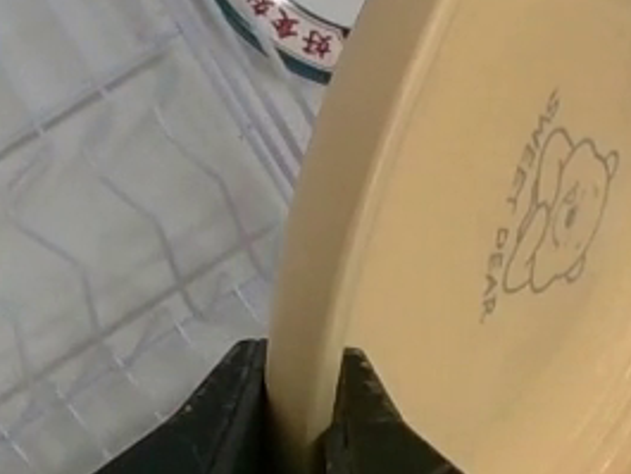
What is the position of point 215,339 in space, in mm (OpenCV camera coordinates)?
(-48, 49, 446)

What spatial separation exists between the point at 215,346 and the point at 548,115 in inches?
11.90

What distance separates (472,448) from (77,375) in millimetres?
293

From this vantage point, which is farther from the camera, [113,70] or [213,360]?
[213,360]

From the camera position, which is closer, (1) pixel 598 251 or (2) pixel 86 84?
(1) pixel 598 251

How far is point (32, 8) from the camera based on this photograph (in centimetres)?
39.9

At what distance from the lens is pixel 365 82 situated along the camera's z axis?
0.108 meters

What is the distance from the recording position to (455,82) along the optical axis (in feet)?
0.472

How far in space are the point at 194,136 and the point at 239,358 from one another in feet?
0.982

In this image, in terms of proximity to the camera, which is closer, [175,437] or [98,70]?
[175,437]

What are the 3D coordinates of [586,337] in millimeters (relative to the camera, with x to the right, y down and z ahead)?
(61, 22, 207)

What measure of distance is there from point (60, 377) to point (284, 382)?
0.344 m

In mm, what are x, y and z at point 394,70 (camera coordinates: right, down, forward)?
(9, -18, 103)

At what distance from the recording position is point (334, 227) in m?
0.107

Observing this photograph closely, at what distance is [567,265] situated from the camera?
19.1 cm

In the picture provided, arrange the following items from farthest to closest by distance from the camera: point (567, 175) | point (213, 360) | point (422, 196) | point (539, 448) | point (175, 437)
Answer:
1. point (213, 360)
2. point (539, 448)
3. point (567, 175)
4. point (422, 196)
5. point (175, 437)

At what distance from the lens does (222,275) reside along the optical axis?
440 mm

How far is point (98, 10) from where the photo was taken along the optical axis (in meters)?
0.405

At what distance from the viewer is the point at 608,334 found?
212mm

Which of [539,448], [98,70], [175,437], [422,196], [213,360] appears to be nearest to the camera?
[175,437]

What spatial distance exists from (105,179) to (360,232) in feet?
1.088

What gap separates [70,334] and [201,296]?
6.3 cm

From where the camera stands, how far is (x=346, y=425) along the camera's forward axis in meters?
0.105
